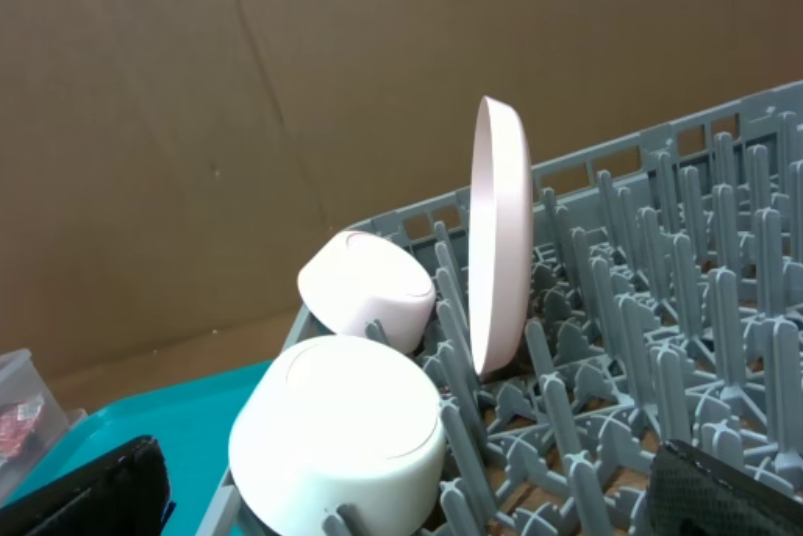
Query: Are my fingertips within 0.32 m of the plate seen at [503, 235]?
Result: yes
